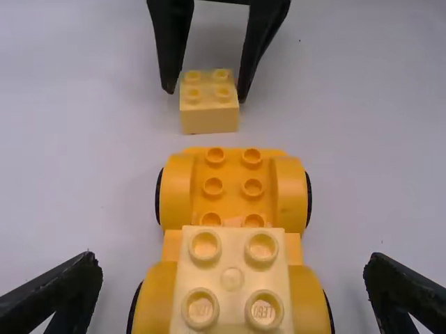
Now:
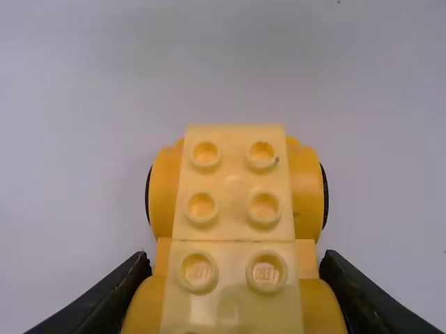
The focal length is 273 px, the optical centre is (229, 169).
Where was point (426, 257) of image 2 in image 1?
[366, 248]
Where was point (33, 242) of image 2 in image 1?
[17, 242]
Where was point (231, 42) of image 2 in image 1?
hidden
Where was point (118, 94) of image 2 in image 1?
[103, 115]
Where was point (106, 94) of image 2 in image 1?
[93, 115]
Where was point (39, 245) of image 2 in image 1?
[23, 244]
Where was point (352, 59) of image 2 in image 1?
[308, 88]
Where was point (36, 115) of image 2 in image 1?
[27, 131]
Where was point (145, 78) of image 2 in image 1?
[129, 102]
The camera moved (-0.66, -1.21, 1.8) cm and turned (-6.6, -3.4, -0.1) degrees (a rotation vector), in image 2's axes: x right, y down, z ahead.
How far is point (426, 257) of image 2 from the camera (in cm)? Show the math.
Same point in image 1: (366, 248)
Lens distortion: small
With the camera's turn undone = (366, 248) rotated by (6.6, 3.4, 0.1) degrees = (383, 217)
Shift in x = 383 − 426 = -43 px
Pixels from centre = 383 − 229 = 154 px
Depth = (focal length × move right − pixels from centre × move ahead) ÷ shift = (273 × (-0.66) − 154 × 1.8) ÷ (-43) = (-180.18 − 277.2) ÷ (-43) = -457.38 ÷ (-43) = 10.6 cm
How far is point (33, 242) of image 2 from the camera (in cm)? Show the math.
Same point in image 1: (17, 242)
Lens distortion: small
With the camera's turn undone = (17, 242) rotated by (6.6, 3.4, 0.1) degrees = (46, 207)
Shift in y = 207 − 242 = -35 px
Pixels from centre = 207 − 169 = 38 px
Depth = (focal length × move down − pixels from centre × move ahead) ÷ shift = (273 × (-1.21) − 38 × 1.8) ÷ (-35) = (-330.33 − 68.4) ÷ (-35) = -398.73 ÷ (-35) = 11.4 cm
